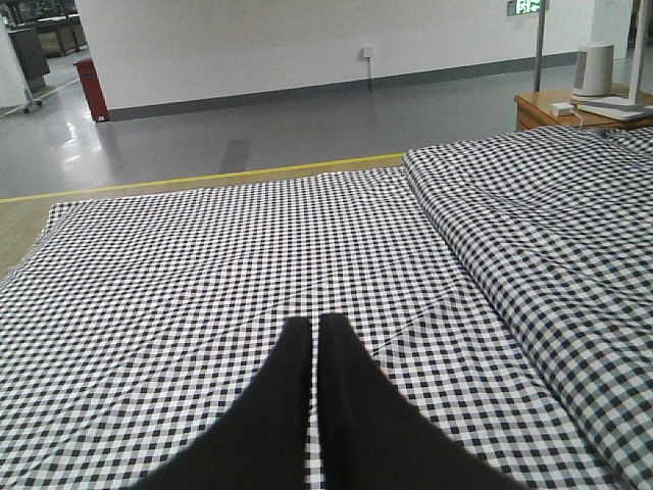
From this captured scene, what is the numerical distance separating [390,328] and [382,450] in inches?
30.82

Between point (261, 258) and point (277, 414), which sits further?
point (261, 258)

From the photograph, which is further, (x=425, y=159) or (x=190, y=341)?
(x=425, y=159)

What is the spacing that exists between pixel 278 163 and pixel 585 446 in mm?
2795

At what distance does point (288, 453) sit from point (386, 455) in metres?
0.01

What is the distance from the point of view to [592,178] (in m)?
1.05

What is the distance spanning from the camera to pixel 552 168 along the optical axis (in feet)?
3.70

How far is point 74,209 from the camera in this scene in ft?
4.95

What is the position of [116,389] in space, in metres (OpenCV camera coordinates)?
(-0.308, 0.259, 0.790)

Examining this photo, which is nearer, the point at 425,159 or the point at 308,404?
the point at 308,404

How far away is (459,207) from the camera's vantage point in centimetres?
103.5

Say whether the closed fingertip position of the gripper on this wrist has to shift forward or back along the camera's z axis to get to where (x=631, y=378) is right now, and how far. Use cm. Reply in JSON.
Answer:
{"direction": "forward", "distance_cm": 44.5}

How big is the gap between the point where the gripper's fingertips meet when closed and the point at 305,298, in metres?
0.83

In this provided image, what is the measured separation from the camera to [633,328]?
0.64 m

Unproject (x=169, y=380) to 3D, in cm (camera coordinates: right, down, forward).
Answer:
(-22.7, 24.6, 79.2)

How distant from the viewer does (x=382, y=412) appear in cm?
7.6

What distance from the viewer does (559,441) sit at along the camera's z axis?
0.60 metres

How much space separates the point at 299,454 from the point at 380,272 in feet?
3.02

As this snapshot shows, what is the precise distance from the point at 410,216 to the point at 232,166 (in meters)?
2.30

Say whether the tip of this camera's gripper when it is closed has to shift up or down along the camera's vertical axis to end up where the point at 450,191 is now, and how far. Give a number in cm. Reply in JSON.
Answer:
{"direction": "up", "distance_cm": 10.1}

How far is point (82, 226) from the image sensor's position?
1.40 m

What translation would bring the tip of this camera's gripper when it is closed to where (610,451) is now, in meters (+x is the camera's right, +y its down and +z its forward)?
(0.312, 0.212, 0.417)

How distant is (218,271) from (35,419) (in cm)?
42.9

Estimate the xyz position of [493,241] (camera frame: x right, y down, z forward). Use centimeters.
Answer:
(31.2, 3.2, 88.6)

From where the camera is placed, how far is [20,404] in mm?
783

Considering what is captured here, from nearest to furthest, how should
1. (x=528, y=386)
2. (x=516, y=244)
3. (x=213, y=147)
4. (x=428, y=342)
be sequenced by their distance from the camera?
(x=528, y=386) < (x=428, y=342) < (x=516, y=244) < (x=213, y=147)

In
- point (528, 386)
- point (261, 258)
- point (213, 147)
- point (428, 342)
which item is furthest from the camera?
point (213, 147)
